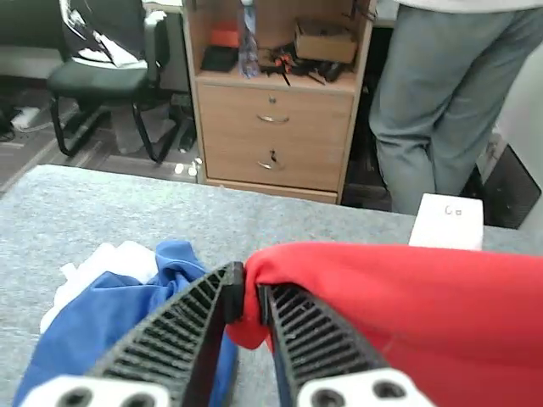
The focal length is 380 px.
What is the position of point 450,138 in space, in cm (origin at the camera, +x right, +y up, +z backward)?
(53.9, 17.5, -110.9)

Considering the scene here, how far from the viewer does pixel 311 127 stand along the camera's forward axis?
122.7 centimetres

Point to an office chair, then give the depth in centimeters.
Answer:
[106, 71], 154.3 centimeters

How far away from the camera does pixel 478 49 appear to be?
85.4cm

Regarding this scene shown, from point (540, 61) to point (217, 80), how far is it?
0.977m

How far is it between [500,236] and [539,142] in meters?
0.753

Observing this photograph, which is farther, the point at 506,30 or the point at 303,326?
the point at 506,30

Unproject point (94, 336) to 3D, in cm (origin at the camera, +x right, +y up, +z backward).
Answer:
(-16.5, -13.4, -38.1)

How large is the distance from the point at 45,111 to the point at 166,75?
0.768m

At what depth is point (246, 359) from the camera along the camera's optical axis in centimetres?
42.7

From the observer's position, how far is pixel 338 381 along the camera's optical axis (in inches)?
2.93

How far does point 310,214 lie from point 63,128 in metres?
1.714

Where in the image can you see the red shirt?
(406, 313)

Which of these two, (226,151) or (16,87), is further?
(16,87)

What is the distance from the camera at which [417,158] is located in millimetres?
1100

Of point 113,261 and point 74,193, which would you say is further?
point 74,193

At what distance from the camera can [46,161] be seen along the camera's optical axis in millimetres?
1738

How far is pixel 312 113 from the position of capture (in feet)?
3.923

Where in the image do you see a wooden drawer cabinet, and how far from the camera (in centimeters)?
(276, 128), 124.7 centimeters

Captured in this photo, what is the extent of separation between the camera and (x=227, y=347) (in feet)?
1.378
